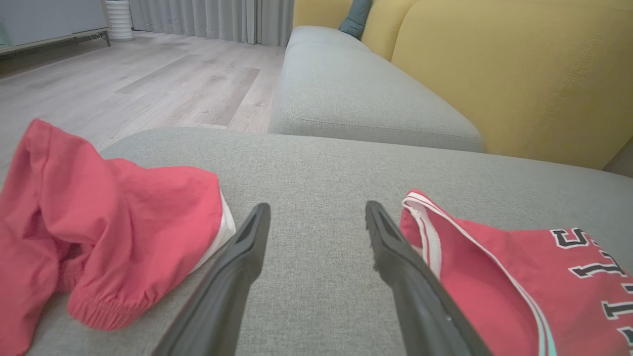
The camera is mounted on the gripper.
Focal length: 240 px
(1) the depth at the garment at x=494, y=277? Use m. Leave out the unit.
Solution: 0.17
(2) Could you estimate how much farther point x=327, y=28 is from the camera than point x=377, y=36? Use m. Leave out the unit.
Solution: 0.54
(3) How far does point x=102, y=190 lie from the point of view of this shot? Use m. Leave out the unit.
Solution: 0.16
(4) Depth estimate for point x=555, y=276, please. Use m. Leave out the unit.
Solution: 0.18
(5) How much distance lies between point x=102, y=190 and the garment at x=494, y=277, point to point? Use m. Leave out the unit.
Solution: 0.28
(6) Can you tell me which is farther away, point x=521, y=168 or point x=553, y=234?
Solution: point x=521, y=168
